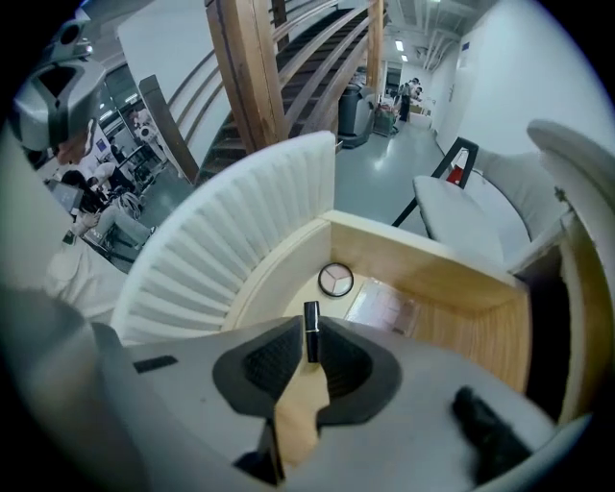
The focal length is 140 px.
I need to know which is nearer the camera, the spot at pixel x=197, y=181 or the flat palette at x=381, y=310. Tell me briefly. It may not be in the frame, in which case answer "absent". That would be the flat palette at x=381, y=310.
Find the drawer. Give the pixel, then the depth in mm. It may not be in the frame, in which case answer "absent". x=423, y=259, 122 millimeters
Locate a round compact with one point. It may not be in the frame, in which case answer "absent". x=335, y=280
